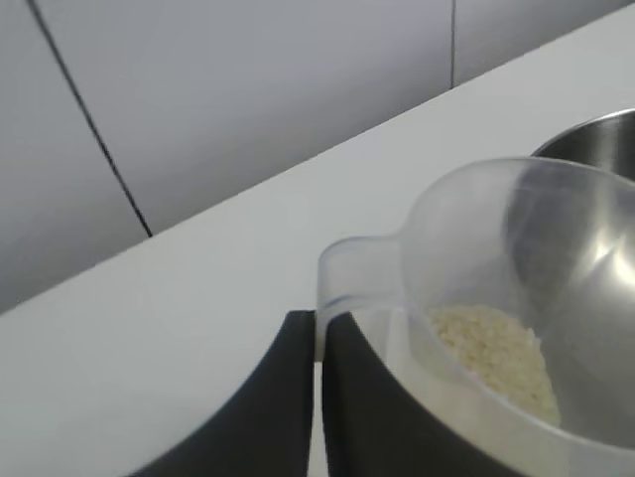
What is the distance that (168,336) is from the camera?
0.357m

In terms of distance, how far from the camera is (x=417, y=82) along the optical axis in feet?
1.923

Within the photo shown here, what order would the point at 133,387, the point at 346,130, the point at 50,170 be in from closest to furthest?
the point at 133,387, the point at 50,170, the point at 346,130

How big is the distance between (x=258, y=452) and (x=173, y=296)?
33.7cm

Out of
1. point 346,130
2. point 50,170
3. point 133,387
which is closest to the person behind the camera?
point 133,387

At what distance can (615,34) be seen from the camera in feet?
1.737

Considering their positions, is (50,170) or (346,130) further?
(346,130)

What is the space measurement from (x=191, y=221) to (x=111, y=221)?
0.084 meters

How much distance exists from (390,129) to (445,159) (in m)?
0.075

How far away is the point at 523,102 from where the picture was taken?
0.473 metres

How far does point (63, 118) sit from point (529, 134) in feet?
1.249

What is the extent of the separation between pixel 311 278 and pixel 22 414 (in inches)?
8.22

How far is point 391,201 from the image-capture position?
16.18 inches

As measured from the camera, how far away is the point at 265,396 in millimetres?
82

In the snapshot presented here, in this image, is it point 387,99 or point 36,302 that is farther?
point 387,99

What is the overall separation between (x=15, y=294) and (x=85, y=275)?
3.42 inches

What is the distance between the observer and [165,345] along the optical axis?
1.154 feet

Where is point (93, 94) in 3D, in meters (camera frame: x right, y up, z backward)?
(-0.183, 0.104, -0.411)

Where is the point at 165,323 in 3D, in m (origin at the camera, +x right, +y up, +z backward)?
(-0.113, -0.070, -0.367)

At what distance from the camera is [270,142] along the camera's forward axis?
523 mm

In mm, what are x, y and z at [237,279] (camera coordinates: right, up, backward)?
(-64, -41, -383)

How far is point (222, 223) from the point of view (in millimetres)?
439

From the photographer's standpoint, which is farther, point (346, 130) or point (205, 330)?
point (346, 130)
